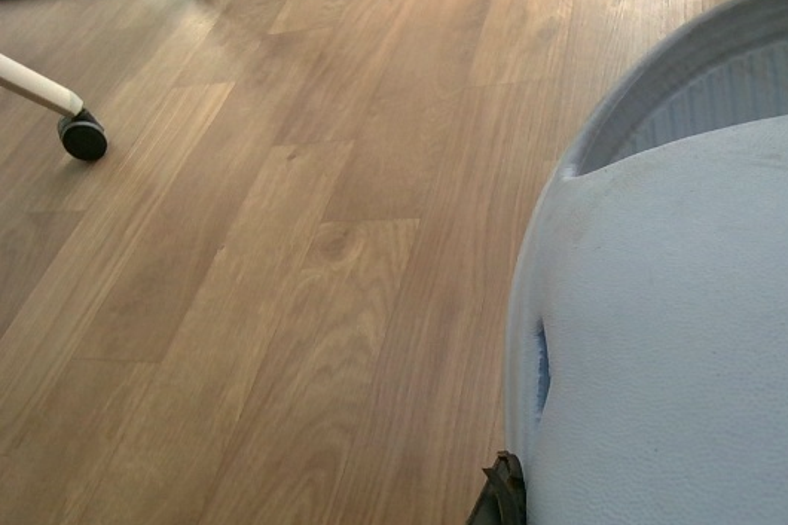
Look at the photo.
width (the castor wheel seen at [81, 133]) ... 0.06 meters.
